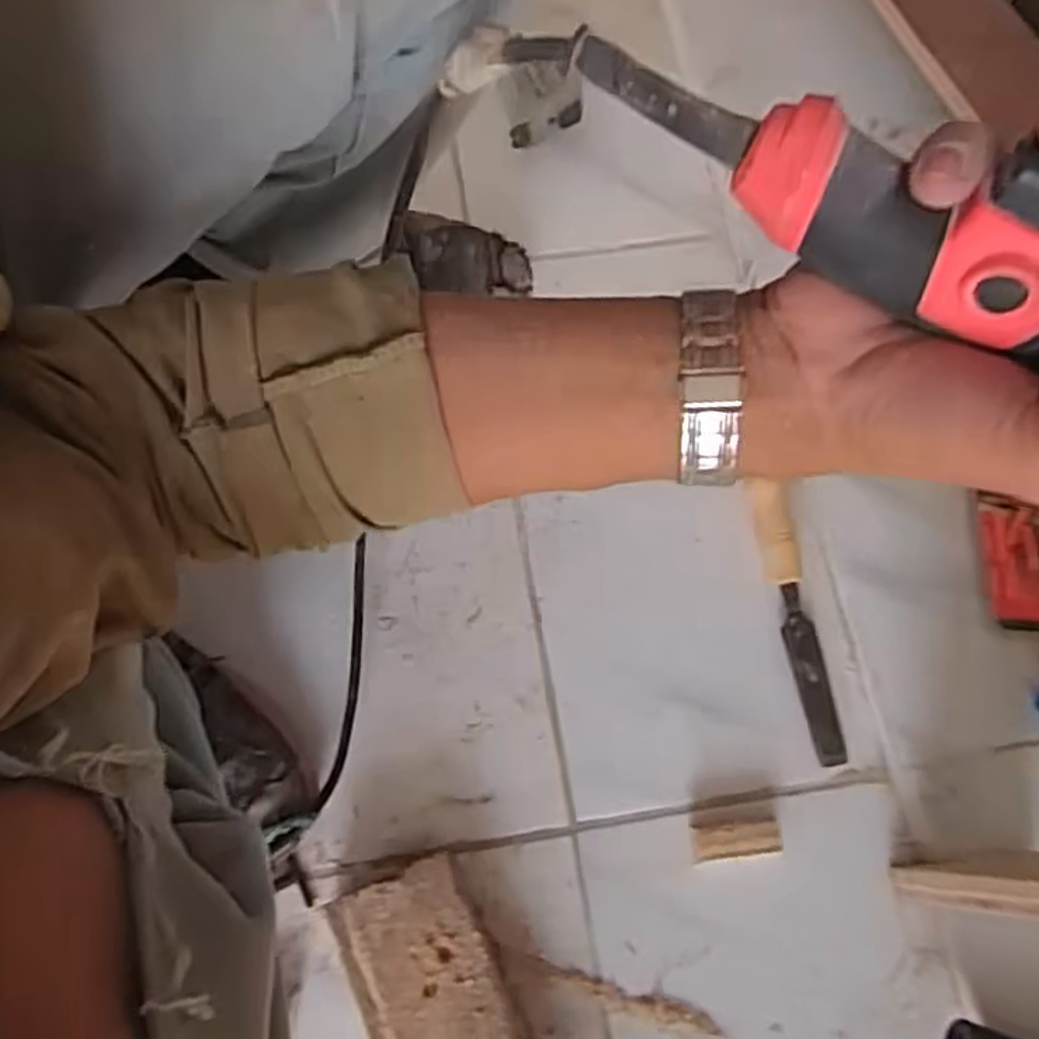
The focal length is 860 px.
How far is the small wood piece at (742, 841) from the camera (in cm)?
50.8
